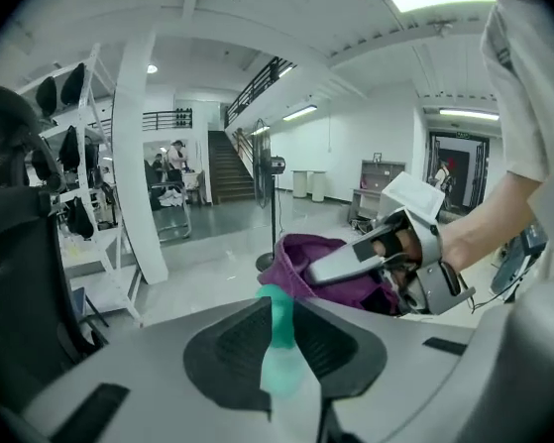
Please tell me the depth of pixel (217,260) as seen from the camera. Give it in feet.
Answer: It's about 5.8 ft away.
Identify the one closer to the camera: pixel (358,140) or pixel (193,203).
Answer: Pixel (358,140), it seems.
Need depth of pixel (179,274) from the camera. Give it in feet.
Answer: Pixel (179,274) sits about 4.7 ft away.
Identify the one closer to the camera: pixel (373,253) or pixel (358,167).
Answer: Pixel (373,253) is closer to the camera.
Roughly how far is pixel (373,253) from pixel (217,260) in the actual scene? Give it in feet.
Answer: I get 6.2 ft.
